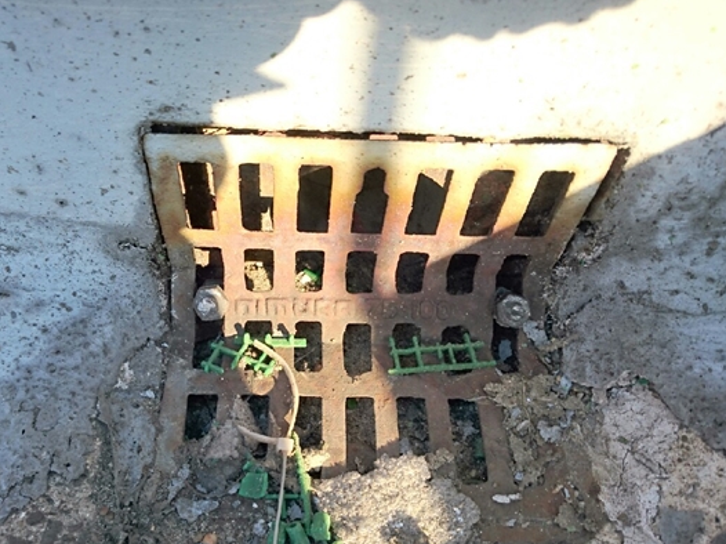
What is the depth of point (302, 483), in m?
0.246
